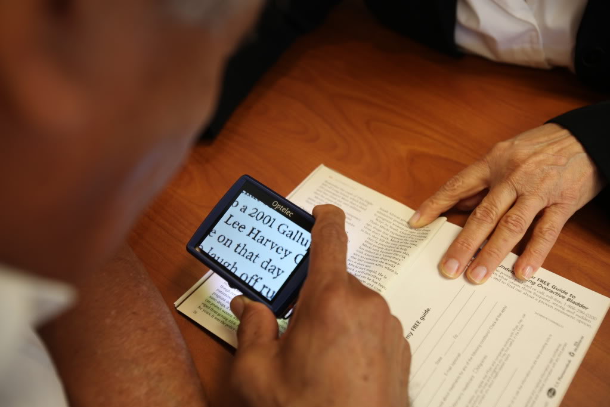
**Question:** How much jaw opening does the book page at [365, 246] require?
**Answer:** About 0.107 metres

